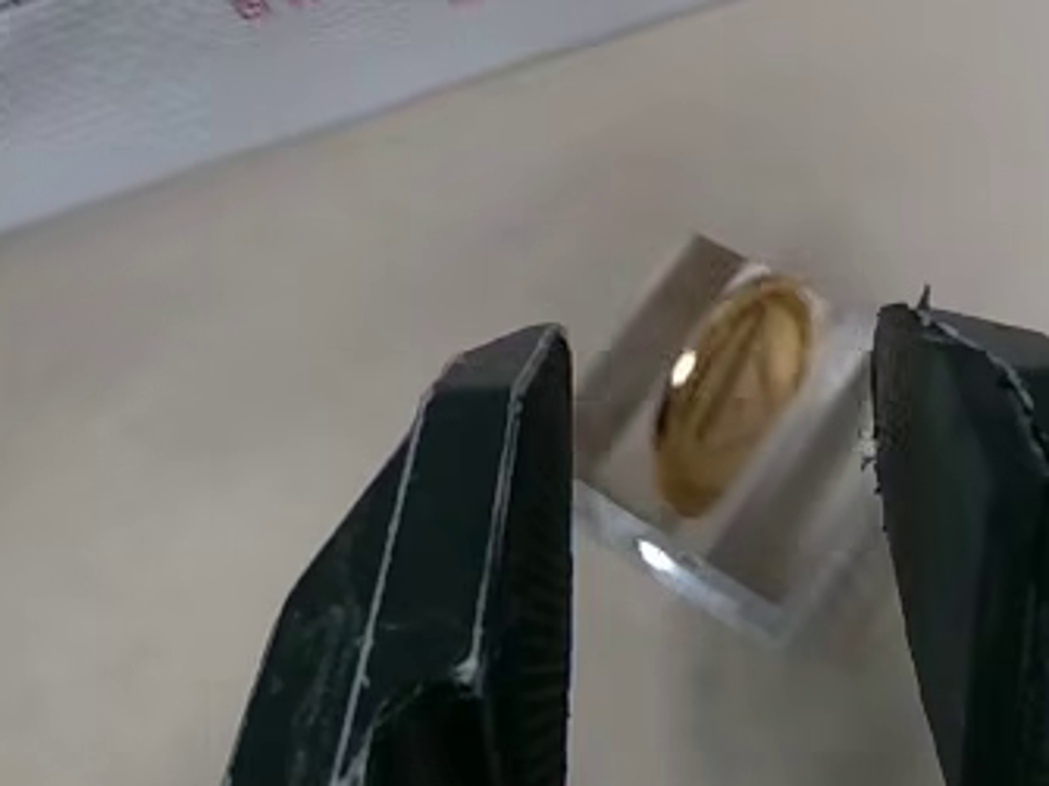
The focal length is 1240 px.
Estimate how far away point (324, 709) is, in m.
0.062
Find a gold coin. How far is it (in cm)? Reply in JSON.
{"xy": [737, 389], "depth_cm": 12.4}
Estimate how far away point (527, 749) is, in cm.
7.0
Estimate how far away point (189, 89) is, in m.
0.149
